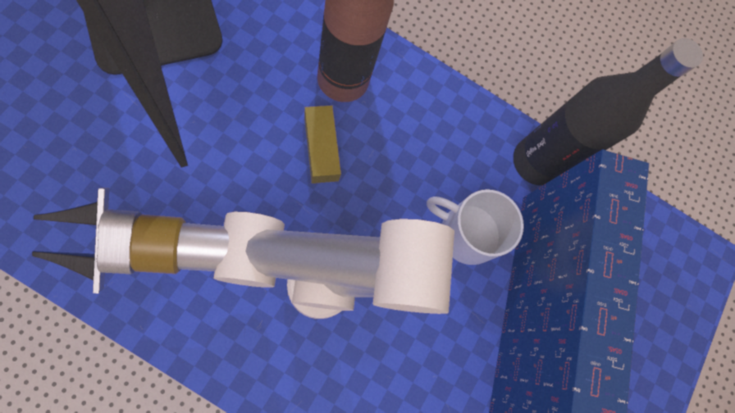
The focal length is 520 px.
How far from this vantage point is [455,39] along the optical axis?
1.744 metres

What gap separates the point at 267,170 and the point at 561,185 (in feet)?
1.237

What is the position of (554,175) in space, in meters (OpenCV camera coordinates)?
(0.254, -0.042, 0.711)

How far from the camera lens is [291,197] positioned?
0.698 m

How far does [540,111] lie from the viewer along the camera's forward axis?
172.3 centimetres

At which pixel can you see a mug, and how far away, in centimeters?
[481, 225], 72.3 centimeters

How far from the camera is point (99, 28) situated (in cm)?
31.8

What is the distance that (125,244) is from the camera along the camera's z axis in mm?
519

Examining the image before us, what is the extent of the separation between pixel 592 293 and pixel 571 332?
44mm

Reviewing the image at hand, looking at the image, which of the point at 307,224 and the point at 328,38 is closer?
the point at 328,38

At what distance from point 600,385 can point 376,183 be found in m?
0.369

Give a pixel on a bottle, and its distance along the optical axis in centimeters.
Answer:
(600, 115), 56.5 centimeters

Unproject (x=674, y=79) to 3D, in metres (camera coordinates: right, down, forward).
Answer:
(0.292, -0.121, 0.496)

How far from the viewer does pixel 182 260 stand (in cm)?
52.9

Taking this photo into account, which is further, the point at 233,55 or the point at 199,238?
the point at 233,55

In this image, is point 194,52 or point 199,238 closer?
point 199,238

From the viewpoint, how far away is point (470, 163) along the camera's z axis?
2.456 feet

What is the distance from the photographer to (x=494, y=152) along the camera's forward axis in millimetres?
758

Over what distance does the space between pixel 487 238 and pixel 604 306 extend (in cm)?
22.4

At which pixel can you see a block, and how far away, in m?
[321, 144], 0.688 m
